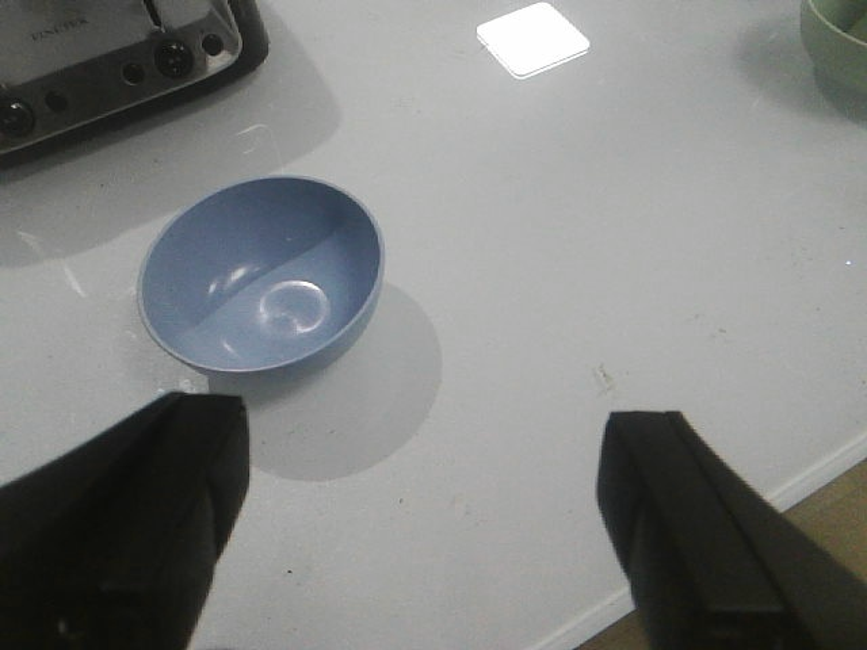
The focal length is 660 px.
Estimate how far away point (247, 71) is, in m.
0.53
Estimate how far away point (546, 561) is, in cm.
32.5
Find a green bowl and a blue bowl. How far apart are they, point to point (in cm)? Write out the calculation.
Green bowl: pixel (844, 57), depth: about 45.6 cm
Blue bowl: pixel (263, 276), depth: about 42.2 cm
Gap across the image: about 41.7 cm
Depth gap = 45.6 - 42.2 = 3.4 cm
Distance = sqrt(gap across the image^2 + depth gap^2) = sqrt(41.7^2 + 3.4^2) = 41.8 cm
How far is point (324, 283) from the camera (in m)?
0.42
